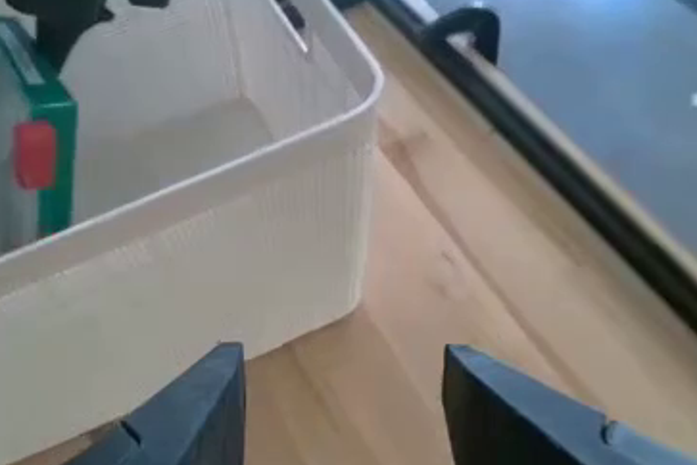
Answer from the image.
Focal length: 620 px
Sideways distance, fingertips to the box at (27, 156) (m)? Left 0.160 m.
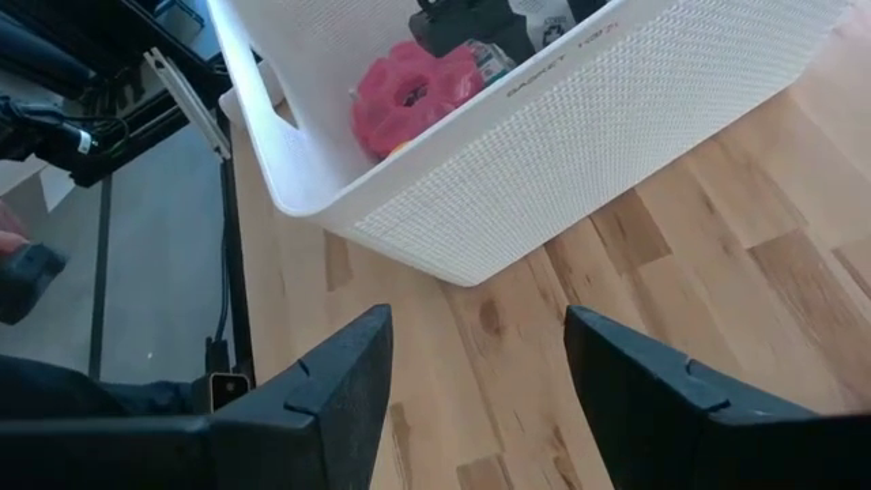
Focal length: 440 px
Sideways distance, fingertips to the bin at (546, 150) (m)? Right 0.045 m.
